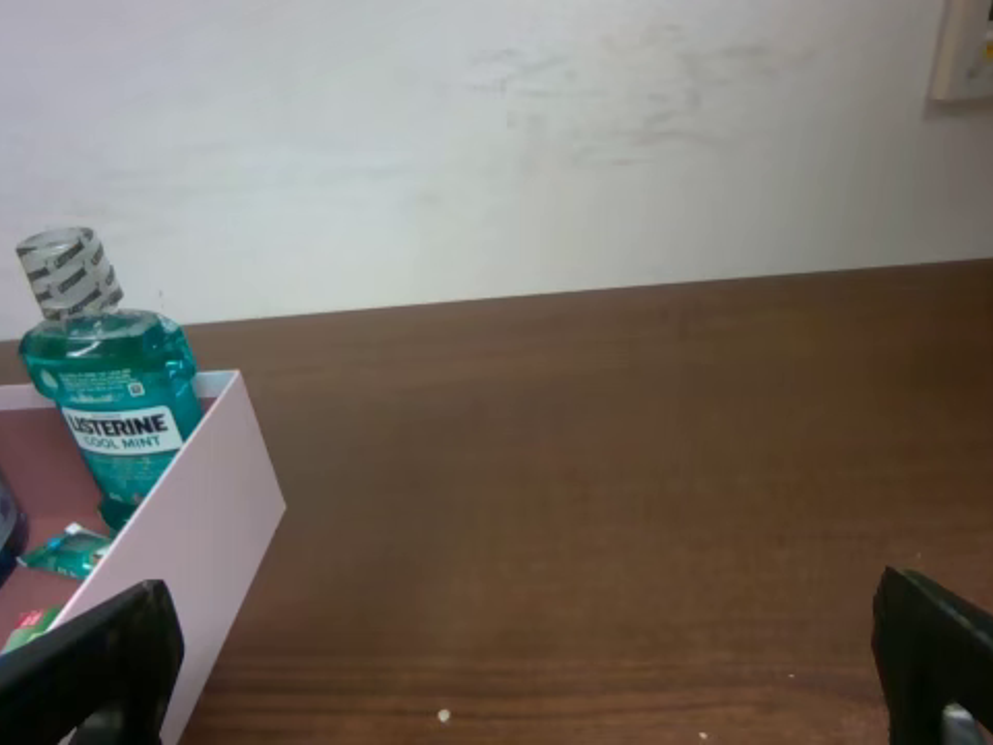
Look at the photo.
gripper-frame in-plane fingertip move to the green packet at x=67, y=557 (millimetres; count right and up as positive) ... -236, -170
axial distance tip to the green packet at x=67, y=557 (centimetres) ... 21.1
